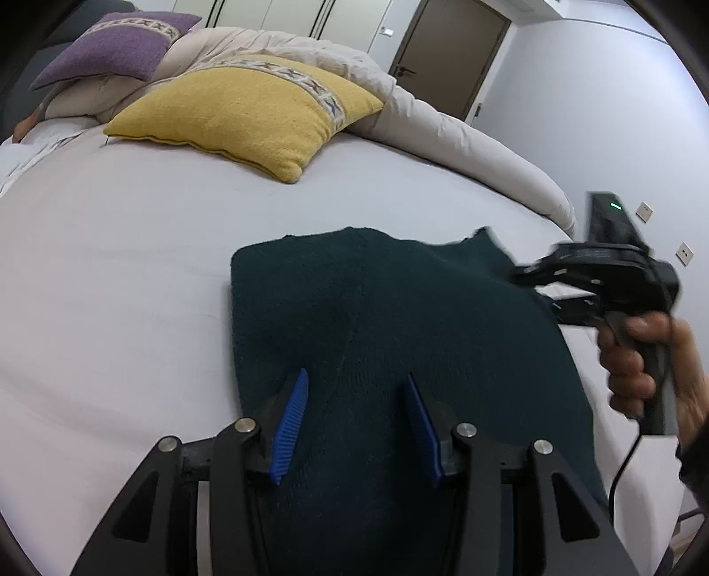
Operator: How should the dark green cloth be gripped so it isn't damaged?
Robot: Pinch an edge gently, without yanking.
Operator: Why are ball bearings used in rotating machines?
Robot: They reduce friction between moving parts so that shafts can turn smoothly.
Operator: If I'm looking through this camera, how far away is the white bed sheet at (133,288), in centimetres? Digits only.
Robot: 12.5
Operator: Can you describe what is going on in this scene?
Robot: A dark green piece of fabric is lying on a bed with a pale sheet, in front of the gripper's jaws. A hand on the right holds a black handheld device near the fabric. Cushions and rolled-up bedding are farther back, with a door beyond them.
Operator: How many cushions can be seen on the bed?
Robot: Two cushions.
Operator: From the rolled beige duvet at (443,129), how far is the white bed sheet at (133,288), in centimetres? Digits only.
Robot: 63.7
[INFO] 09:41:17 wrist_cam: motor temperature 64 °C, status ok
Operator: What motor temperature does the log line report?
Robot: The log line reports a motor temperature of 64 °C.
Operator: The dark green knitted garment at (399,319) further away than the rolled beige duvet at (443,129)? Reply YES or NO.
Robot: NO
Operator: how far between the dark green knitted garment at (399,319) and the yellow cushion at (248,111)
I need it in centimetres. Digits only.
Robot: 31.8
